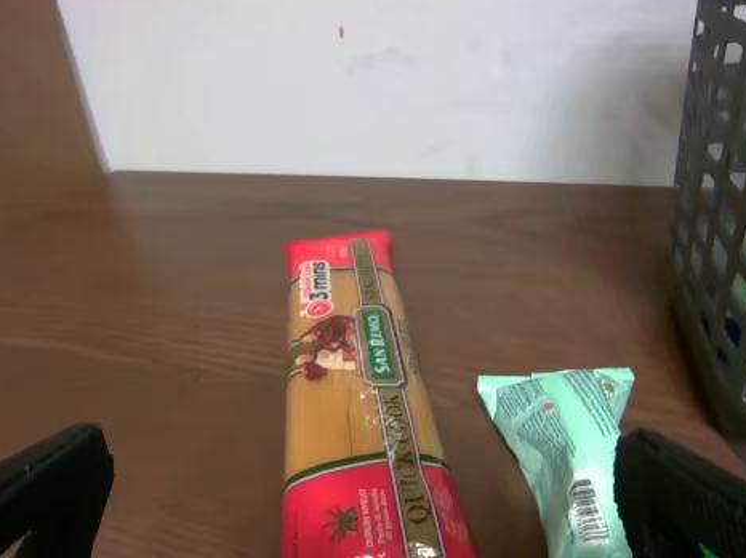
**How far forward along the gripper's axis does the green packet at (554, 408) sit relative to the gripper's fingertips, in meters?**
0.13 m in the pointing direction.

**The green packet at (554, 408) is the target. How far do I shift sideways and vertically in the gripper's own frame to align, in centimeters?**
The gripper should go 10 cm to the right and 10 cm down.

